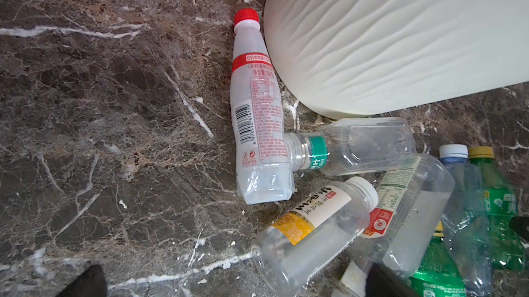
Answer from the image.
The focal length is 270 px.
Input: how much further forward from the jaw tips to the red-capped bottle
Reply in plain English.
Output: The red-capped bottle: 0.173 m.
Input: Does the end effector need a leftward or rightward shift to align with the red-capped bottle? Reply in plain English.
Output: right
